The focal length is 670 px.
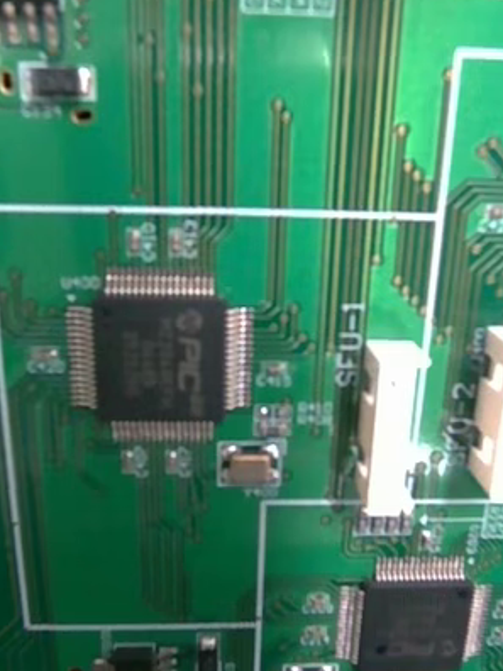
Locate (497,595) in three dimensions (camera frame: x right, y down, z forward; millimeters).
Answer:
(22, 24, 59)

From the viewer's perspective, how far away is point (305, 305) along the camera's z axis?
2.00 inches

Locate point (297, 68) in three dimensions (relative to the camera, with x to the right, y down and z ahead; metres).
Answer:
(0.003, -0.018, 0.046)

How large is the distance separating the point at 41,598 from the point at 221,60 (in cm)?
4.6

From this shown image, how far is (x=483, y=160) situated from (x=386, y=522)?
0.030m

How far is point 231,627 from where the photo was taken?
0.191 ft

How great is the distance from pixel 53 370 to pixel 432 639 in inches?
1.62

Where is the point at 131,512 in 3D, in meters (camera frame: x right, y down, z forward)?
(-0.010, 0.015, 0.055)

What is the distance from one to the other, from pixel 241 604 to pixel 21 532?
0.066ft

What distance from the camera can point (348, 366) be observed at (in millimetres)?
52

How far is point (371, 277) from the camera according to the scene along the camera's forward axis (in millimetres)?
50

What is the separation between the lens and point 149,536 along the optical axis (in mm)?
55

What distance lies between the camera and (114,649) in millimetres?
58

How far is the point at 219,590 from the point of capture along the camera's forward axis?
5.7cm

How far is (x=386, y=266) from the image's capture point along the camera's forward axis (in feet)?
0.165

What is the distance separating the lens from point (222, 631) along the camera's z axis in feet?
0.192

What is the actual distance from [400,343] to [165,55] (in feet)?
0.087
